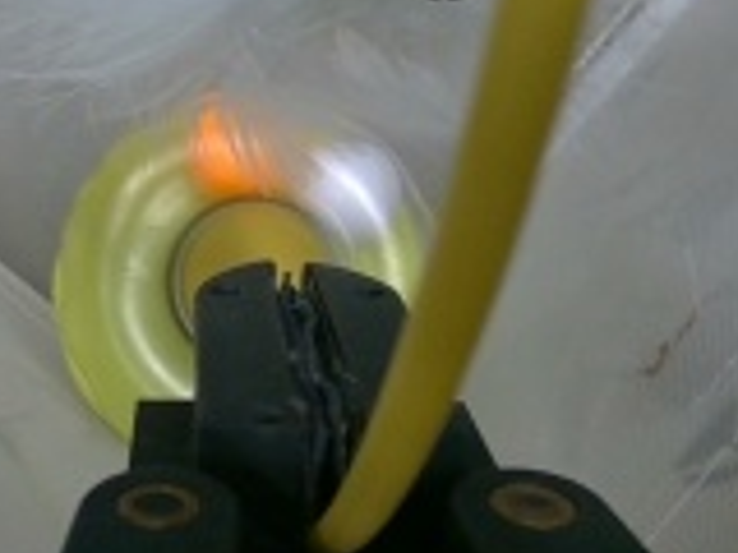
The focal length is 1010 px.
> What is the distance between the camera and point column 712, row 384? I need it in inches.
Roughly 5.8in.
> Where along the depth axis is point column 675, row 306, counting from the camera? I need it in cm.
17.3cm from the camera.
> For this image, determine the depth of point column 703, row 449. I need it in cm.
The depth is 13.9cm.
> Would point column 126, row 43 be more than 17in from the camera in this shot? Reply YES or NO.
NO
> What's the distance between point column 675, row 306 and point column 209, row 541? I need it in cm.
The distance is about 12.1cm.
